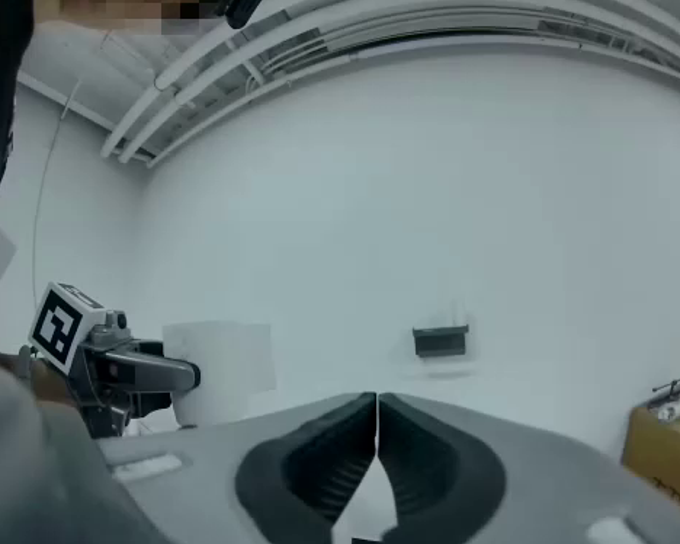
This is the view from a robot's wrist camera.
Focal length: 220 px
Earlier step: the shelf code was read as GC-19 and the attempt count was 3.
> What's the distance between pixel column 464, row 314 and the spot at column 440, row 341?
123 millimeters
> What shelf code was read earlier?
GC-19
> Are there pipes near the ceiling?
Yes, there are.
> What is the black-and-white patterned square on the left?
It is a square fiducial marker on a white block.
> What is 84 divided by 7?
84 divided by 7 is 12.
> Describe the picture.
A wide-angle view shows a dark-jawed gripper in front of a large white wall with a small dark object on it, another gripper with a marker at left, a brown box at right and pipes overhead.
